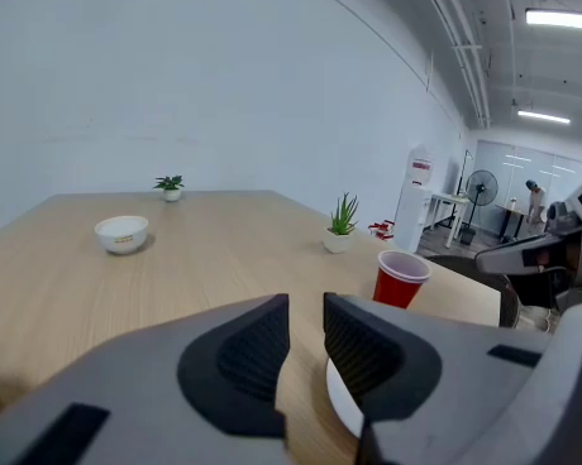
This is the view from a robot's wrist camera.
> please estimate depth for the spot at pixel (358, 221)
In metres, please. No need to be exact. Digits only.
1.7
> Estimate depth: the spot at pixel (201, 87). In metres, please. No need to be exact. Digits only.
0.7
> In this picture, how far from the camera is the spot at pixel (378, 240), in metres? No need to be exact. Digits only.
0.5
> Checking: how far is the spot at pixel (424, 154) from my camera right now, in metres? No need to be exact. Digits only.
1.8
